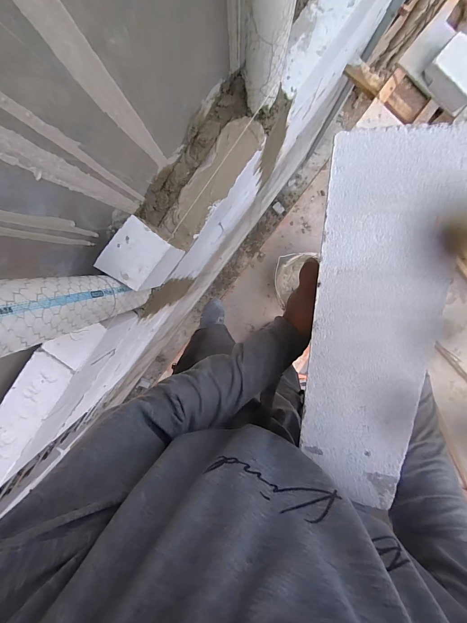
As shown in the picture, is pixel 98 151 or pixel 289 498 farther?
pixel 98 151

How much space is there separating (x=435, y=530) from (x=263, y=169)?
100.7cm

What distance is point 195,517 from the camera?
20.2 centimetres

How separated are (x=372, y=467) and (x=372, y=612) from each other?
0.137 metres

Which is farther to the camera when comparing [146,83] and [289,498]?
[146,83]

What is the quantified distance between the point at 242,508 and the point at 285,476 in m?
0.071

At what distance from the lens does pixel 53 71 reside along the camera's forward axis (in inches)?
12.82

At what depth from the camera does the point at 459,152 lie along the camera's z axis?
21.0 cm

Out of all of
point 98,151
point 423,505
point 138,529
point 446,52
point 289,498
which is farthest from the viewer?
point 446,52

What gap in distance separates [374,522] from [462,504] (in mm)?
143

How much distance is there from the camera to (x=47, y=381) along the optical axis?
653 mm

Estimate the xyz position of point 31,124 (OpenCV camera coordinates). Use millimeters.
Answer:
(-228, -212, 341)

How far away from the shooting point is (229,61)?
0.662 m

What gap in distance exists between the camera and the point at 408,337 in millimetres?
255

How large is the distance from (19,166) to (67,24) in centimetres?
15.7

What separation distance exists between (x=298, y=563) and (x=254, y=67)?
0.733 m

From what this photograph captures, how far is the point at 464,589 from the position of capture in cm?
26.0

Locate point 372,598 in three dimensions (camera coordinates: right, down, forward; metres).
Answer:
(0.087, 0.181, 0.190)

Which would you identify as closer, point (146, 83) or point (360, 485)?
point (360, 485)

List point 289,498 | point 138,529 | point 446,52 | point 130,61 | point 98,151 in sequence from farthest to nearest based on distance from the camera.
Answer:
1. point 446,52
2. point 98,151
3. point 130,61
4. point 289,498
5. point 138,529

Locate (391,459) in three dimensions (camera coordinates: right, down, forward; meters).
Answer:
(0.155, 0.146, 0.297)

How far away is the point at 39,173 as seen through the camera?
399mm

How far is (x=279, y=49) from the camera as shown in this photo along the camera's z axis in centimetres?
53.1
